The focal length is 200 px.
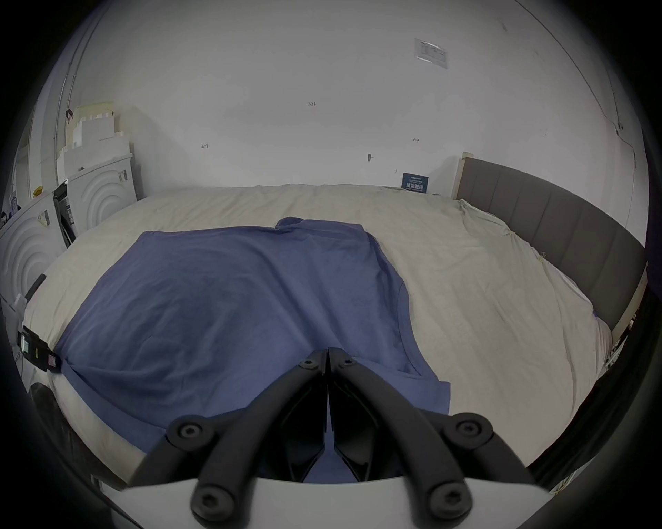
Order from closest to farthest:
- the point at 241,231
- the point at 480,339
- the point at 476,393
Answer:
the point at 476,393, the point at 480,339, the point at 241,231

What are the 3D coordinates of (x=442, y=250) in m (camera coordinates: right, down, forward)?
(0.277, -0.035, 0.438)

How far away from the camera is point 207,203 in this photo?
0.656 m

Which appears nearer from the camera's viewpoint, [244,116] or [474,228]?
[474,228]

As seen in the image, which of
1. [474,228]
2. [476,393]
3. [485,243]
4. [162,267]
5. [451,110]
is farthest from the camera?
[451,110]

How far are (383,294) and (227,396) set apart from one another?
9.97 inches

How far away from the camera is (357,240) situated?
42.0cm

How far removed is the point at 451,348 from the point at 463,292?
142 millimetres

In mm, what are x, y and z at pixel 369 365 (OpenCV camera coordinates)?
(43, 114, 201)

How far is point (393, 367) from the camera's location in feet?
0.654

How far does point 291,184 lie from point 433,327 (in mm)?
973

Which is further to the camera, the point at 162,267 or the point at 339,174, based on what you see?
the point at 339,174

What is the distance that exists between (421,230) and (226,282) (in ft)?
1.672

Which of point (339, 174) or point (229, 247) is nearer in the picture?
point (229, 247)

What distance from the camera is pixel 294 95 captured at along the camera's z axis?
0.779m

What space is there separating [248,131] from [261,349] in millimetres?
1141

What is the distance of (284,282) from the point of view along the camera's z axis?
29.9cm

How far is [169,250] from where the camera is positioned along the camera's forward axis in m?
0.355

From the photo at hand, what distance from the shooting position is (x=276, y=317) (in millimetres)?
252

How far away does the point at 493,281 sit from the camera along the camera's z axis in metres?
0.350

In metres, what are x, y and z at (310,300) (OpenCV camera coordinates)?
(-0.030, 0.051, 0.274)

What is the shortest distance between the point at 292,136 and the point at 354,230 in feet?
2.701

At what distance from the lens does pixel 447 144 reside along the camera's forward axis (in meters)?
0.929
